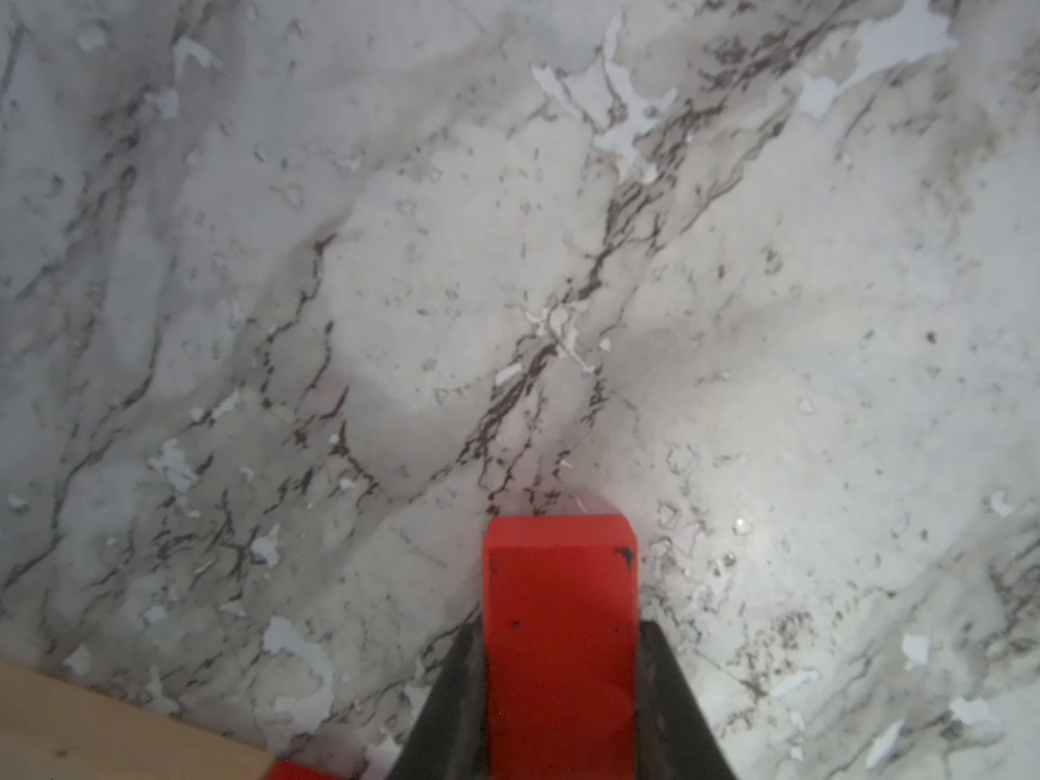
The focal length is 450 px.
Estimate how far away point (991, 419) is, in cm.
9.5
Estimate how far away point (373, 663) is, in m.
0.101
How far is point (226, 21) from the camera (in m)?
0.089
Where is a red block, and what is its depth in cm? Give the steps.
Pixel: (561, 565)
Edge pixels: (485, 647), (635, 647)
Size in the image = 635 - 485 = 150 px
True size: about 2.7 cm
Depth = focal length * true size / size in the image = 450 * 2.7 / 150 = 8.1 cm
